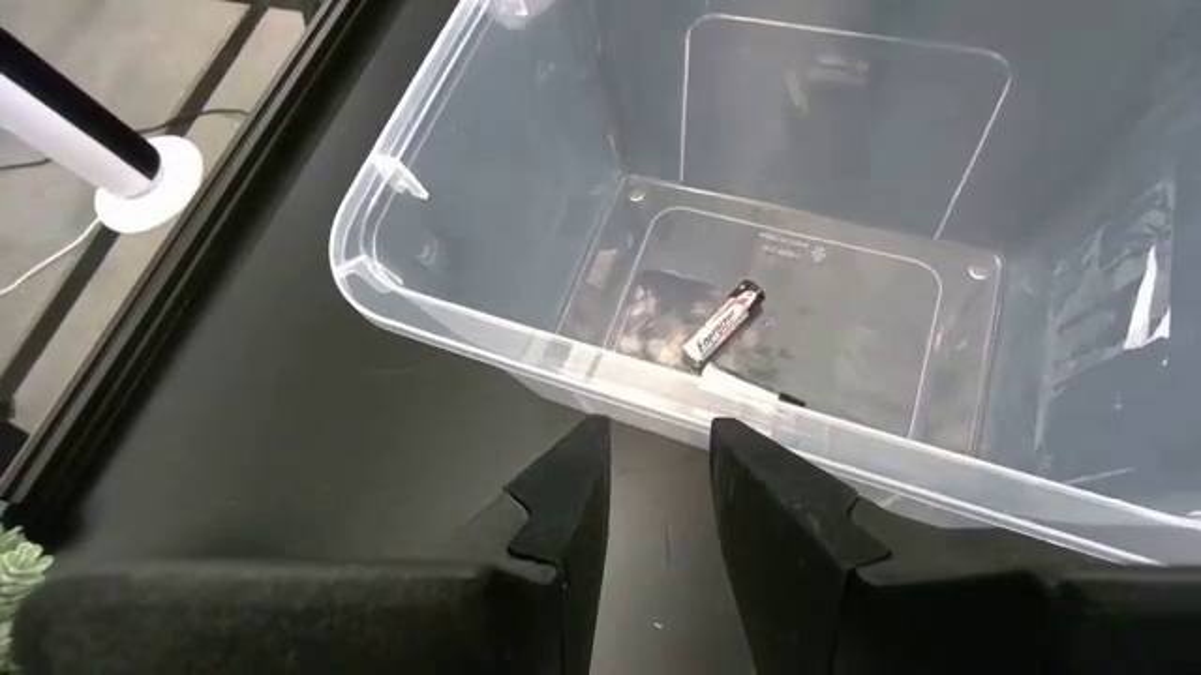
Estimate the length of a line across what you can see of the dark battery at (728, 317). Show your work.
Physical size ~ 5.6 cm
Edge pixels: (685, 361), (758, 289)
Apparent size = sqrt((758 - 685)**2 + (361 - 289)**2) = 103 px
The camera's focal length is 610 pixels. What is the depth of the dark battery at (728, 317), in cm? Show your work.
Distance from the camera = focal length * physical size / apparent size = 610 * 5.6 / 103 = 33.2 cm
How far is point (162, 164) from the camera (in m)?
1.604
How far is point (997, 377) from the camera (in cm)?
30.5
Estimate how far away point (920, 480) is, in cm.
15.0
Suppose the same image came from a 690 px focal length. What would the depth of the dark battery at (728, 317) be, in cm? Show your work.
Distance from the camera = focal length * physical size / apparent size = 690 * 5.6 / 103 = 37.5 cm
